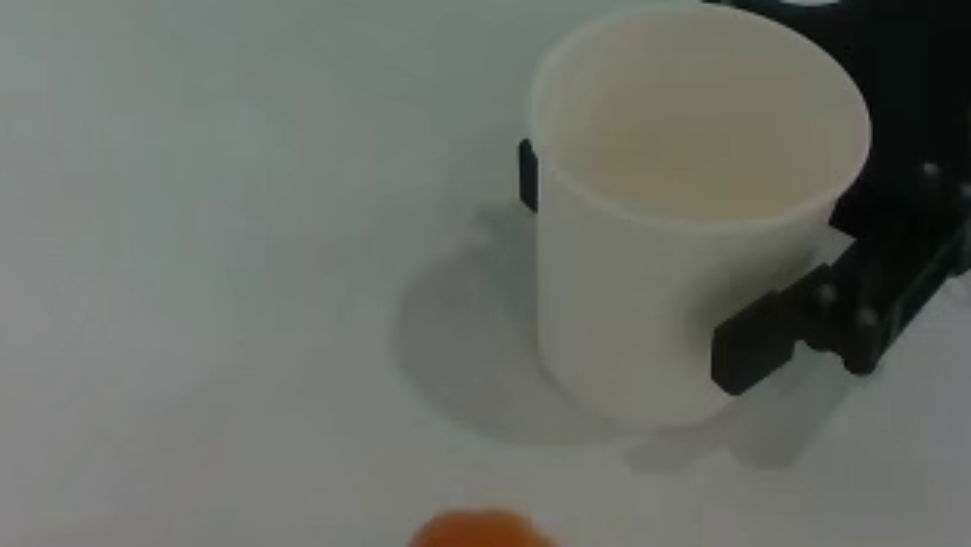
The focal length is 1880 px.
<question>How wide must the gripper open to fit around the white cup?</question>
<answer>6.5 cm</answer>
<question>So how long's the white cup?</question>
<answer>9.7 cm</answer>
<question>depth from camera for the white cup</question>
<answer>44.5 cm</answer>
